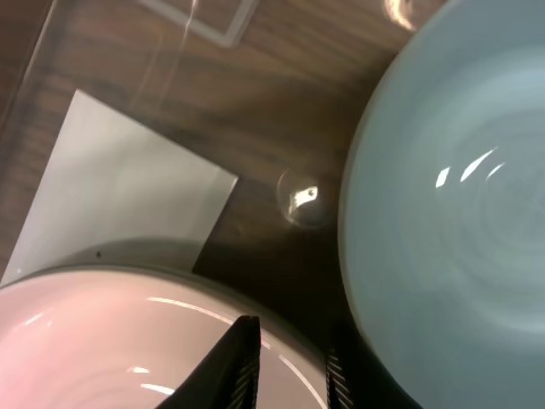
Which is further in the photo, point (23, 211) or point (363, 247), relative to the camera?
point (23, 211)

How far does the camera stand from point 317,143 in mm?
134

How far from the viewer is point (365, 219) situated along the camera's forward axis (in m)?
0.13

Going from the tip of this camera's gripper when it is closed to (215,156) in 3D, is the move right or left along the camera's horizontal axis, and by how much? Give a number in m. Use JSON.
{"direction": "left", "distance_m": 0.025}

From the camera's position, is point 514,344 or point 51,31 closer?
point 514,344

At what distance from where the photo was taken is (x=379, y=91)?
0.12m

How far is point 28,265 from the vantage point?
162 millimetres

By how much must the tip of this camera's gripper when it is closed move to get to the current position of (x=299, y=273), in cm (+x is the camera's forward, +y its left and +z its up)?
(4.7, -0.7, 0.8)

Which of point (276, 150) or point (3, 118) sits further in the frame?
point (3, 118)

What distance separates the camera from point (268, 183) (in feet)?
0.46

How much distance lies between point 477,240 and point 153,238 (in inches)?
4.73

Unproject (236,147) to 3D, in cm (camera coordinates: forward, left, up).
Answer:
(14.0, 1.3, 2.2)

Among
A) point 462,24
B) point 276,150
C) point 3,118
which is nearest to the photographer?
point 462,24

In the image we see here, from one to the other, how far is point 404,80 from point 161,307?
0.11 metres

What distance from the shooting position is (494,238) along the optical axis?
0.12 m

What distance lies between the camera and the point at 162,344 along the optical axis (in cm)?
13.2

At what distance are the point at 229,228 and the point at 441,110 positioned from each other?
8.6cm

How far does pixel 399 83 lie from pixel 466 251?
62 mm

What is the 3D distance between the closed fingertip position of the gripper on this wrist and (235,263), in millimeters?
55

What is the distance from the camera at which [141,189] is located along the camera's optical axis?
147mm

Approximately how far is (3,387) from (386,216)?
15.8 cm

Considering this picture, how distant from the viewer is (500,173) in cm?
11.9

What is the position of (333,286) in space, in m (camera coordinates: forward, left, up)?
(0.139, -0.023, -0.031)

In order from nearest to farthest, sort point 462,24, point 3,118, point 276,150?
point 462,24, point 276,150, point 3,118

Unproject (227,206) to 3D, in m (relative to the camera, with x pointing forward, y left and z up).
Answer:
(0.143, 0.017, -0.001)

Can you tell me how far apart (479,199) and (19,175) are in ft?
0.60

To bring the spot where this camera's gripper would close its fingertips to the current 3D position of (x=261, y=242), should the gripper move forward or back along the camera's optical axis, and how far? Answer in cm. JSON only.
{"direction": "forward", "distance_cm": 4.8}
